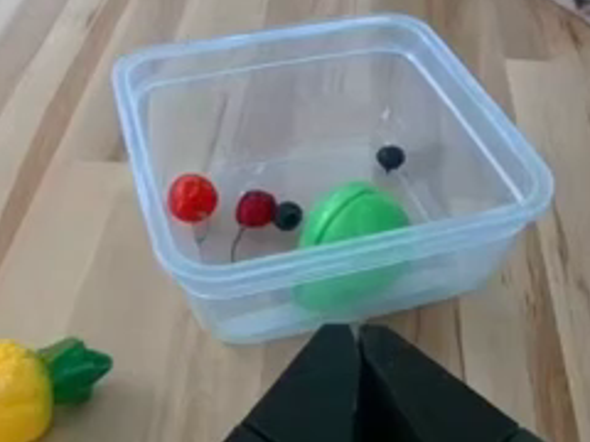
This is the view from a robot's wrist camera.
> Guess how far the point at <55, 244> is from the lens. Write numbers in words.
forty centimetres
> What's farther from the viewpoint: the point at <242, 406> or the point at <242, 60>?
the point at <242, 60>
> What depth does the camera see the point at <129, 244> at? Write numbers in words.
forty centimetres
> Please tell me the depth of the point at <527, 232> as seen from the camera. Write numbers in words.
forty-one centimetres
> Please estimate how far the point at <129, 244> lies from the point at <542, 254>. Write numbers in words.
twenty-one centimetres
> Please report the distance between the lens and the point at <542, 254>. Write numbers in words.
forty centimetres
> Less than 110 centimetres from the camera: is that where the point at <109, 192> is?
yes
